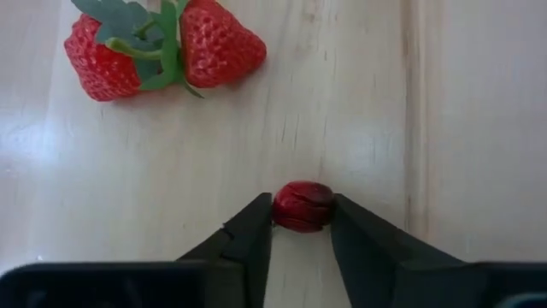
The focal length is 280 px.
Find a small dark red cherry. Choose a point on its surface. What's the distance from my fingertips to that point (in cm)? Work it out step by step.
Where the fingertips would meet: pixel (301, 205), depth ≈ 11.0 cm
Small dark red cherry: pixel (302, 206), depth ≈ 9.5 cm
Ahead = object depth − fingertip depth = 9.5 − 11.0 = -1.5 cm
Right of the fingertips ≈ -0.1 cm
Down from the fingertips ≈ -0.2 cm
Total distance = √(ahead² + right² + down²) = √((-1.5)² + (-0.1)² + (-0.2)²) = 1.5 cm
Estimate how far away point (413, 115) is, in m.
0.11
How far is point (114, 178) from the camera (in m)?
0.12
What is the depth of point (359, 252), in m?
0.08
